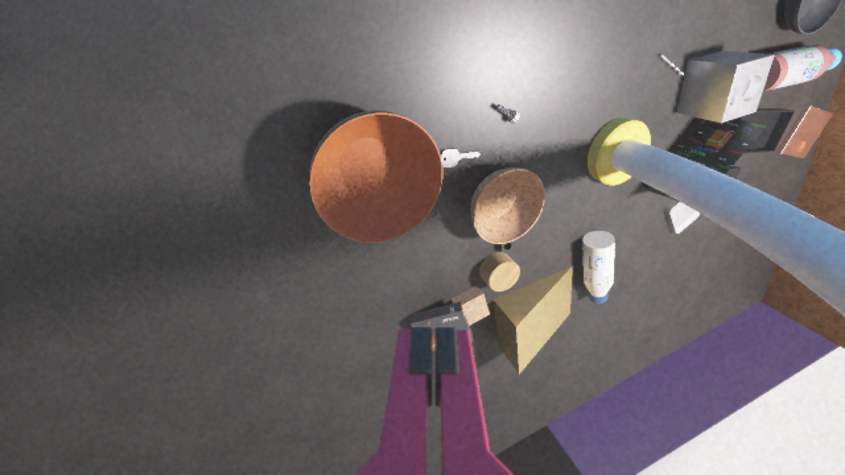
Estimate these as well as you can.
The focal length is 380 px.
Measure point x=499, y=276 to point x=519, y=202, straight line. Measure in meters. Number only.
0.106
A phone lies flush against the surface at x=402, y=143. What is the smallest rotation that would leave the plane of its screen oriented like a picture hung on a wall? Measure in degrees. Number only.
52
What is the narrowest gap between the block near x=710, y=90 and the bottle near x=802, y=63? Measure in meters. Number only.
0.049
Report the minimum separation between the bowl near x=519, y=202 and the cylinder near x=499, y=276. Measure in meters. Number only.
0.041
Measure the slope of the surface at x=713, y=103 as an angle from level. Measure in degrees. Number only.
90
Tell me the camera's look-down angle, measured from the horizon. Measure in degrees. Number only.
54
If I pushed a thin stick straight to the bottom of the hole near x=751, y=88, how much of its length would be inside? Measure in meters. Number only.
0.013
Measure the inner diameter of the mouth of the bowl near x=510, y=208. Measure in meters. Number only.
0.096
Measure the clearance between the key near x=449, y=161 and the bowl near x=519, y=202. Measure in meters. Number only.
0.025
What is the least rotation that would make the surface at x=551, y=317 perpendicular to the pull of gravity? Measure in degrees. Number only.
24
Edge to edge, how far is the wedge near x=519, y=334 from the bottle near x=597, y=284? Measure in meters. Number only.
0.016
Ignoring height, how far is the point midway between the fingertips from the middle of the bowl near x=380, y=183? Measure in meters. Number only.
0.065
